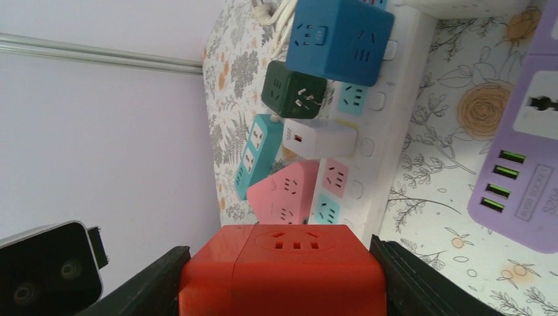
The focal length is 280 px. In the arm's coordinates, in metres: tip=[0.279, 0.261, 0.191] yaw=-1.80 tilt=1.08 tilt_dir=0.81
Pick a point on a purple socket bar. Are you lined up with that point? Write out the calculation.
Purple socket bar: pixel (526, 220)
Going straight down, the gripper lands at: (285, 261)
Error right in the picture ≈ 0.014 m
Error up in the picture ≈ -0.001 m
Picture right, in the arm's axes = (cos(yaw), sin(yaw)) = (cos(-1.80), sin(-1.80)) = (-0.227, -0.974)
Picture up, in the arm's axes = (-sin(yaw), cos(yaw)) = (0.974, -0.227)
Move = error right * picture right + error up * picture up = 0.014 * (-0.227, -0.974) + (-0.001) * (0.974, -0.227) = (-0.004, -0.013) m
Target = tip + move = (0.279, 0.261) + (-0.004, -0.013) = (0.275, 0.248) m
Length of the move = sqrt((-0.004)^2 + (-0.013)^2) = 0.014 m
Lined up (within 0.02 m)? 0.014 < 0.02, so yes
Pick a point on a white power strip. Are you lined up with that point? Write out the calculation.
White power strip: pixel (357, 210)
Going straight down, the gripper lands at: (285, 261)
Error right in the picture ≈ -0.116 m, after correcting for the viewing angle (in raw pixels, the point is right of the landing spot)
Error up in the picture ≈ -0.013 m, after correcting for the viewing angle (in raw pixels, the point is above the landing spot)
Picture right, in the arm's axes = (cos(yaw), sin(yaw)) = (cos(-1.80), sin(-1.80)) = (-0.227, -0.974)
Picture up, in the arm's axes = (-sin(yaw), cos(yaw)) = (0.974, -0.227)
Move = error right * picture right + error up * picture up = -0.116 * (-0.227, -0.974) + (-0.013) * (0.974, -0.227) = (0.014, 0.116) m
Target = tip + move = (0.279, 0.261) + (0.014, 0.116) = (0.293, 0.377) m
Length of the move = sqrt(0.014^2 + 0.116^2) = 0.117 m
Lined up (within 0.02 m)? 0.117 >= 0.02, so no
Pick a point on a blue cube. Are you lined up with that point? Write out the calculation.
Blue cube: pixel (341, 27)
Going straight down, the gripper lands at: (285, 261)
Error right in the picture ≈ -0.071 m, after correcting for the viewing angle (in raw pixels, the point is right of the landing spot)
Error up in the picture ≈ 0.131 m
Picture right, in the arm's axes = (cos(yaw), sin(yaw)) = (cos(-1.80), sin(-1.80)) = (-0.227, -0.974)
Picture up, in the arm's axes = (-sin(yaw), cos(yaw)) = (0.974, -0.227)
Move = error right * picture right + error up * picture up = -0.071 * (-0.227, -0.974) + 0.131 * (0.974, -0.227) = (0.144, 0.039) m
Target = tip + move = (0.279, 0.261) + (0.144, 0.039) = (0.423, 0.300) m
Length of the move = sqrt(0.144^2 + 0.039^2) = 0.149 m
Lined up (within 0.02 m)? 0.149 >= 0.02, so no
